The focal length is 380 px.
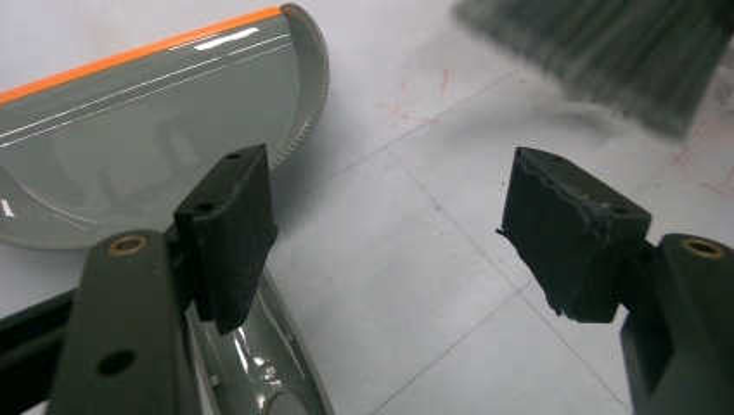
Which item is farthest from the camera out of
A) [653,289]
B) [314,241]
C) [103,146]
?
[103,146]

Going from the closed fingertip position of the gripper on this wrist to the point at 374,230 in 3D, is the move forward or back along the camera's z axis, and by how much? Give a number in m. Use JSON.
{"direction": "forward", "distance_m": 0.064}

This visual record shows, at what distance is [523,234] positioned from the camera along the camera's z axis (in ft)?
0.340

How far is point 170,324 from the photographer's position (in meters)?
0.057

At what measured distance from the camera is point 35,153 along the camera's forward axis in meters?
0.187

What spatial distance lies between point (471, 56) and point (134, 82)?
0.197 m

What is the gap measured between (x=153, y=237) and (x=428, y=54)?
0.198 meters

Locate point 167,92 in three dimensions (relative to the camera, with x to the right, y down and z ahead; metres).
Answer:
(-0.111, -0.064, 0.208)

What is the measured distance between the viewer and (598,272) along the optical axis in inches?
3.10

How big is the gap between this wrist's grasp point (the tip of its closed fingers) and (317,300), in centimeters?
6.9

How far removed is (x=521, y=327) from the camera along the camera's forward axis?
0.151 metres

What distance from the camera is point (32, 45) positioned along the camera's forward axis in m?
0.224

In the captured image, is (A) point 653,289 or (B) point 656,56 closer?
(A) point 653,289

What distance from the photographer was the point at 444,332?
0.492 feet

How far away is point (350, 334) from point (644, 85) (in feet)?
0.567

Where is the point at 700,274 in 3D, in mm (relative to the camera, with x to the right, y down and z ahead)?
(57, 11, 64)

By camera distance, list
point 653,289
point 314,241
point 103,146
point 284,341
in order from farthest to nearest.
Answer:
point 103,146, point 314,241, point 284,341, point 653,289

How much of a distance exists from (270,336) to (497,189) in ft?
0.404

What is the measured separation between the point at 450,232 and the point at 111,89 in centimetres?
20.0

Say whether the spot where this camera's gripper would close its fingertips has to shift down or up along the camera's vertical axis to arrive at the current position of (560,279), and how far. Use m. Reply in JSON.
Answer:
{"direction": "down", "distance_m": 0.022}

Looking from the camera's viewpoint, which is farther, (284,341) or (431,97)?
(431,97)

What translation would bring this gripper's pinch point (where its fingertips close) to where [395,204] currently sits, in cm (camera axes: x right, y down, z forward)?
(0.9, 0.3, 7.1)

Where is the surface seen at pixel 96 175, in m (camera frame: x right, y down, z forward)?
(-0.132, -0.016, 0.182)

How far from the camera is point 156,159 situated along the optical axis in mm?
187

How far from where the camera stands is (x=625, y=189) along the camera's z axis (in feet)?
0.599

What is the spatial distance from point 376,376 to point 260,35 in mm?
201

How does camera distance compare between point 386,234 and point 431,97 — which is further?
point 431,97
